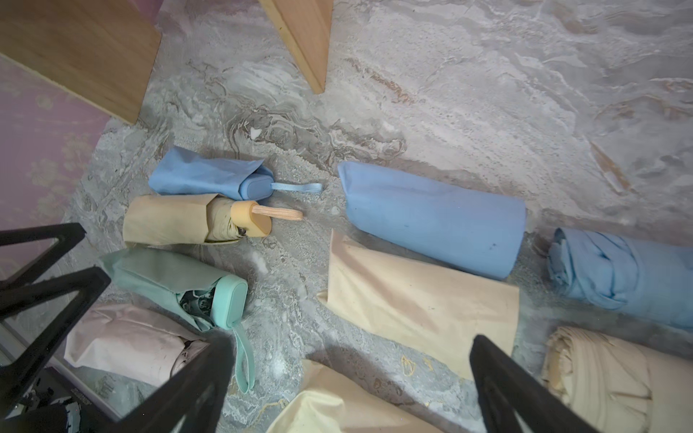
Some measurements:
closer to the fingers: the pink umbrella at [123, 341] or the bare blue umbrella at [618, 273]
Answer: The bare blue umbrella
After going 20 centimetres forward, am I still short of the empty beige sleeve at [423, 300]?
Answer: No
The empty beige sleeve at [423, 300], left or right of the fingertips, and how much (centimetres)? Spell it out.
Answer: Right six centimetres
